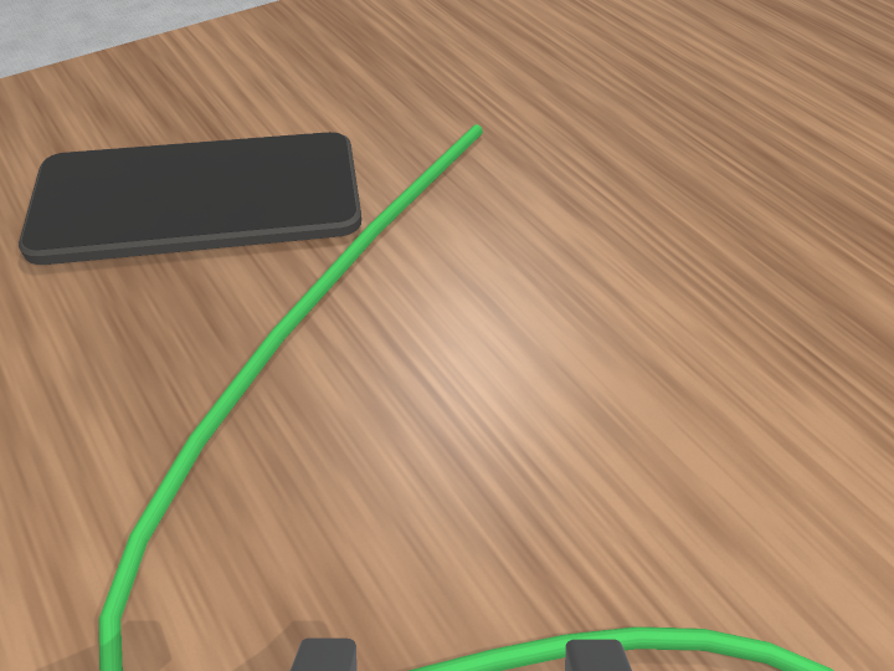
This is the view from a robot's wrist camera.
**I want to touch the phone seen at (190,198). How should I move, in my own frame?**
Left by 4.7 inches, up by 3.3 inches and forward by 8.4 inches.

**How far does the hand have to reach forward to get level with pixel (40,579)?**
3.7 inches.

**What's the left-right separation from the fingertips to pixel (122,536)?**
Left by 4.2 inches.

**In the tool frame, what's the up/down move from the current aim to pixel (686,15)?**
Up by 8.0 inches.

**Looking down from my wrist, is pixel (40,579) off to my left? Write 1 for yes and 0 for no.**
1

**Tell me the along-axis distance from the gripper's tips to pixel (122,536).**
4.2 inches.

